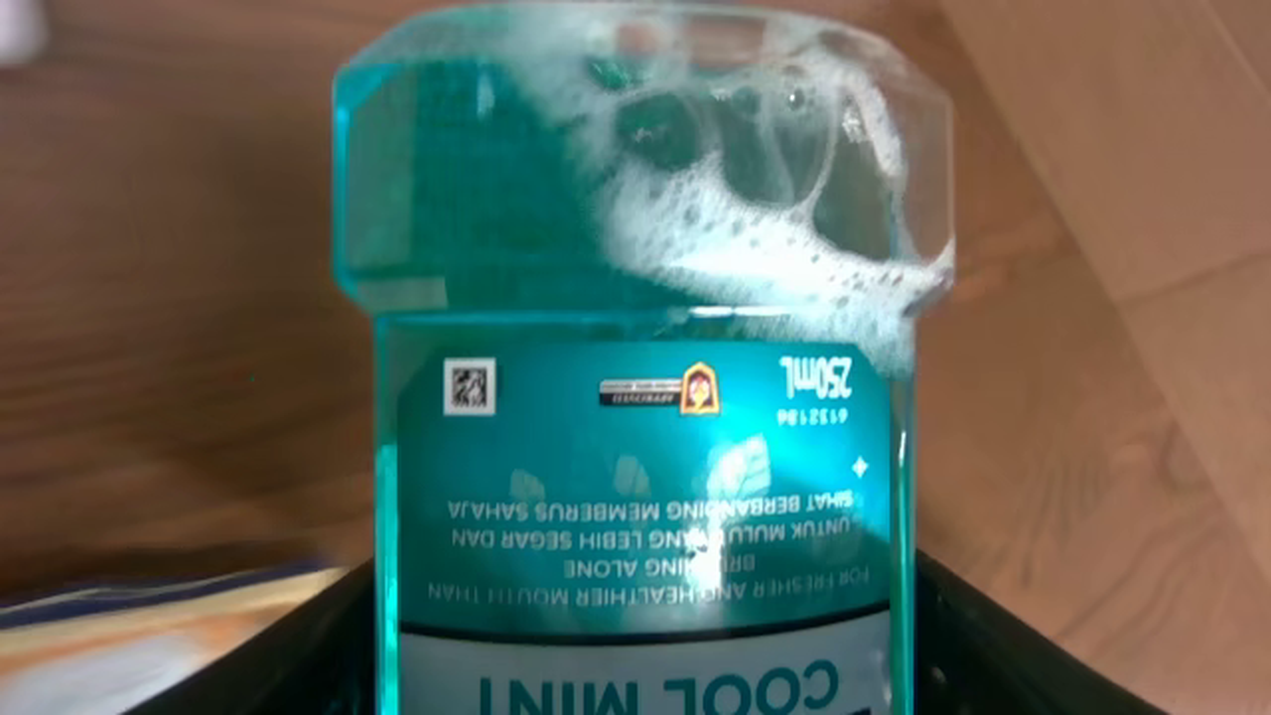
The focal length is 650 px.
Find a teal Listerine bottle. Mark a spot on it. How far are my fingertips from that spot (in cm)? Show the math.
Where the fingertips would meet: pixel (633, 587), depth ~ 9.5 cm
Teal Listerine bottle: pixel (646, 231), depth ~ 6.8 cm
Forward = object depth - fingertip depth = 6.8 - 9.5 = -2.7 cm
Right of the fingertips ~ 0.2 cm
Down from the fingertips ~ -4.7 cm
Total distance = sqrt(forward**2 + right**2 + down**2) = sqrt((-2.7)**2 + 0.2**2 + (-4.7)**2) = 5.4 cm
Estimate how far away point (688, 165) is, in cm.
7.0
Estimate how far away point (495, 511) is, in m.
0.06
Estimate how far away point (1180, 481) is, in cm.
57.0
